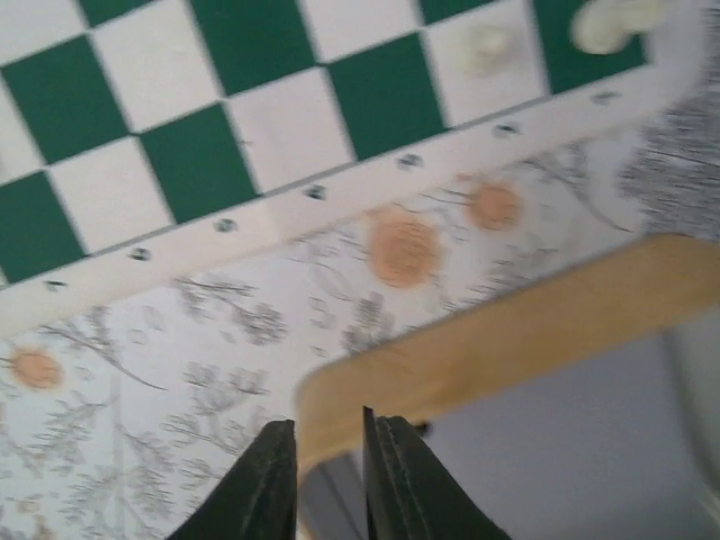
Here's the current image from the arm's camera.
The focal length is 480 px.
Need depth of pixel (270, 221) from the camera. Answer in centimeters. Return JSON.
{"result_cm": 18.4}
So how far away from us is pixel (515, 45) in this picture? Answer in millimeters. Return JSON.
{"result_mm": 174}
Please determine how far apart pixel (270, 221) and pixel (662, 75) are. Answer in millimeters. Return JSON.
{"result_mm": 152}
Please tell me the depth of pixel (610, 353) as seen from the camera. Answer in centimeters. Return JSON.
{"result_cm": 20.8}
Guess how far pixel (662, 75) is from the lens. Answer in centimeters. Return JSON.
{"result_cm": 18.0}
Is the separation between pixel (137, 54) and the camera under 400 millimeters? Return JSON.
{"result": true}
